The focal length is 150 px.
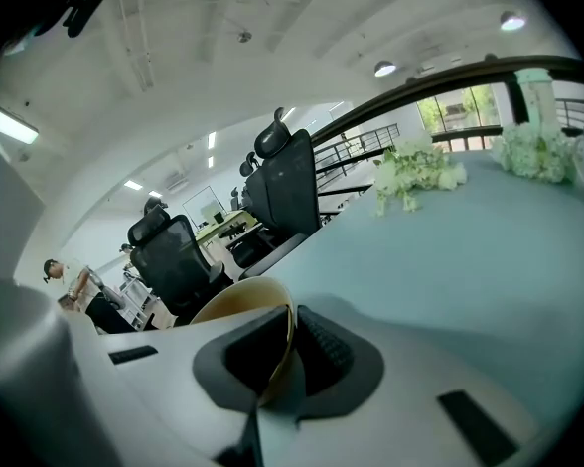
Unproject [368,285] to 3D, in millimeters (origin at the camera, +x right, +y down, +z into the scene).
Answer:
(74, 50, 131)

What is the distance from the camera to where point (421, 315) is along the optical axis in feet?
0.268

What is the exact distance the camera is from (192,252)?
885 millimetres

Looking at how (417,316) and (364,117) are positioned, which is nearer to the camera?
(417,316)

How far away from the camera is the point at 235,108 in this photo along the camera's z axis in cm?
225.0

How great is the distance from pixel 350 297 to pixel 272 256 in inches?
14.06

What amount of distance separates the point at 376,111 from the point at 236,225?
1.509 m

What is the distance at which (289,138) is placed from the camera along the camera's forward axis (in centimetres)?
57.9

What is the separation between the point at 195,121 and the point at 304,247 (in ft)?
10.010

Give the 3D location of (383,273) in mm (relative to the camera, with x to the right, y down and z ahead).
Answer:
(90, 40, 132)

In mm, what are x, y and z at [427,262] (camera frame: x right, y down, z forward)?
(128, 28, 112)

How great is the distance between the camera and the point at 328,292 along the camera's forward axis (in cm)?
14.9

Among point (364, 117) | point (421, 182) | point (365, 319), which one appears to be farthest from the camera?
point (364, 117)

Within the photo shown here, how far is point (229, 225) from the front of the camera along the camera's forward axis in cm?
151.3

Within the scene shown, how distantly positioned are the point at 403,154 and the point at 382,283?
0.765ft

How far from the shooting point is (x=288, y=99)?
2.745 metres

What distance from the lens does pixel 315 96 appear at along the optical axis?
3.069m

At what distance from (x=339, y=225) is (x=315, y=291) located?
14.4cm

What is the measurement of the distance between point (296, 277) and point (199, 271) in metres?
0.959

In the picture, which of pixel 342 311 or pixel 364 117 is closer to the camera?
pixel 342 311

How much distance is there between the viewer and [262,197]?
117.3 centimetres

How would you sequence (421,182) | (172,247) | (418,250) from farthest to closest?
(172,247)
(421,182)
(418,250)

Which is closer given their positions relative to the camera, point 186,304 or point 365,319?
point 365,319
